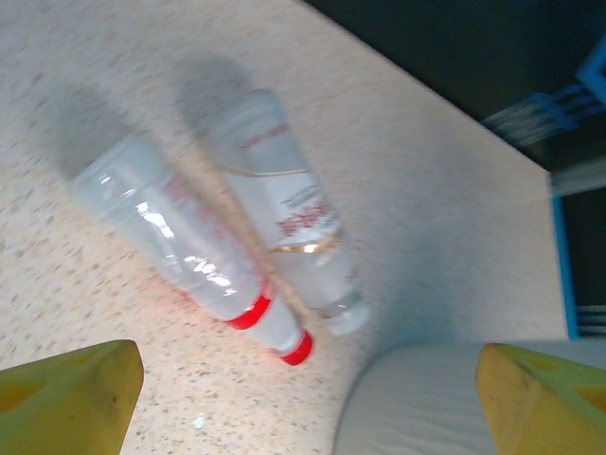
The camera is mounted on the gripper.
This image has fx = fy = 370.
Q: If something struck the red-capped bottle seen at x=194, y=248 on its left as seen in the photo, would the red-capped bottle seen at x=194, y=248 move toward the middle or the edge of the frame?
A: the middle
Q: If the paler bottle seen at x=294, y=223 and the red-capped bottle seen at x=194, y=248 were packed in a box in reverse order from how the photo shows them, which side would the paler bottle seen at x=294, y=223 be on, left or right?
A: left
